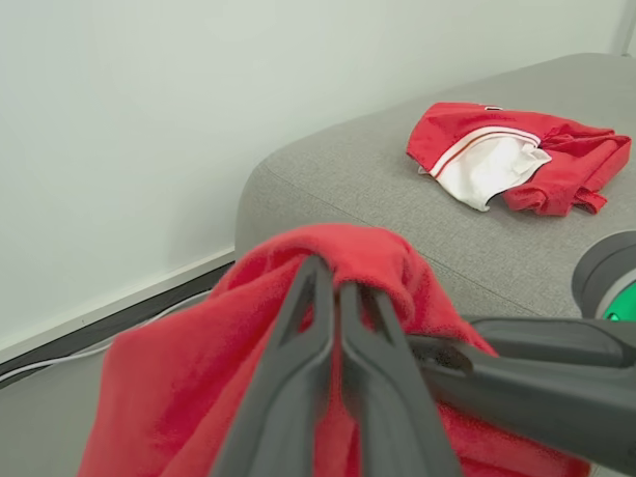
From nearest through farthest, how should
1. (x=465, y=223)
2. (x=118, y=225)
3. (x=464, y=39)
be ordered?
1. (x=465, y=223)
2. (x=118, y=225)
3. (x=464, y=39)

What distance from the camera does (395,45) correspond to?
2.903 ft

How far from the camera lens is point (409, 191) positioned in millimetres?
555

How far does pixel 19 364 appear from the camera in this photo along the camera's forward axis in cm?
70.0

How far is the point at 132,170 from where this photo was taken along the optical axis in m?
0.691

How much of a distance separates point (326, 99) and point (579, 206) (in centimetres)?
46.2

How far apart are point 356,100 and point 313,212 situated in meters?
0.382

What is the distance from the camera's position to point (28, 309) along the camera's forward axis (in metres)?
0.685

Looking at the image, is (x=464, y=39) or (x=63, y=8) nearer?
(x=63, y=8)

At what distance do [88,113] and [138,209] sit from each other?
15.7cm

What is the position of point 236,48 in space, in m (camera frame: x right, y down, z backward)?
(-0.113, -0.264, -0.699)

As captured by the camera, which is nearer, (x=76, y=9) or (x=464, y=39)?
(x=76, y=9)

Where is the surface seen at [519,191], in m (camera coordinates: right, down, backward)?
(0.197, -0.046, -0.493)

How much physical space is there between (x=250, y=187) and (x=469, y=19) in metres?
0.603

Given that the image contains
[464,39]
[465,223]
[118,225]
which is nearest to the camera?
[465,223]

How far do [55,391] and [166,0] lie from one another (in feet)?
1.772

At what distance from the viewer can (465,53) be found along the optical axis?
1015 mm

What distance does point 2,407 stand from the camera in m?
0.662

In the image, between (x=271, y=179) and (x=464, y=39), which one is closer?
(x=271, y=179)

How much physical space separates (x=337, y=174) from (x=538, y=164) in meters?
0.221

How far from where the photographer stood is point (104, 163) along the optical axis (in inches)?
25.94

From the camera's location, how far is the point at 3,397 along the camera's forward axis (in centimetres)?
67.6

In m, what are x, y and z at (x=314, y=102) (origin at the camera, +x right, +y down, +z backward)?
(-0.004, -0.224, -0.833)
